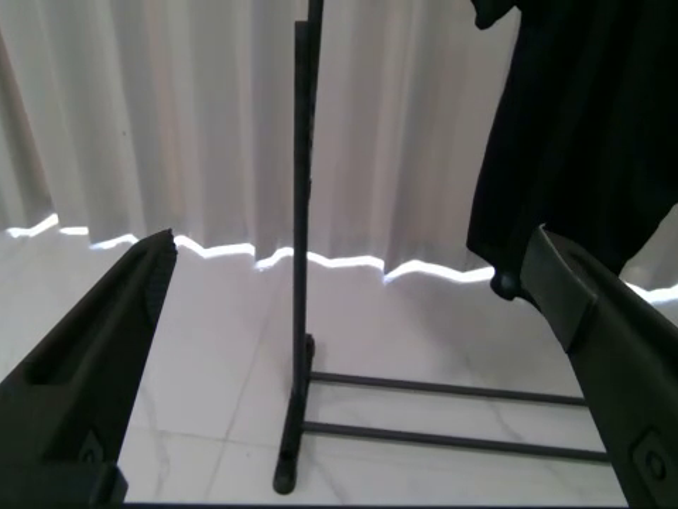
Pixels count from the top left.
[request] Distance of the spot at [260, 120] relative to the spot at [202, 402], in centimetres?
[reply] Looks like 76.3 cm.
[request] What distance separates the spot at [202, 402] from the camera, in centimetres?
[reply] 96.4 cm or so.
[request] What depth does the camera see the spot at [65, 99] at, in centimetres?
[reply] Somewhere near 128.0 cm.
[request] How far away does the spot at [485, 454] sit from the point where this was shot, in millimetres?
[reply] 928 mm or so.
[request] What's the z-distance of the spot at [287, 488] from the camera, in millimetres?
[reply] It's 809 mm away.
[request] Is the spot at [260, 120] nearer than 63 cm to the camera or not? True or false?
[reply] false
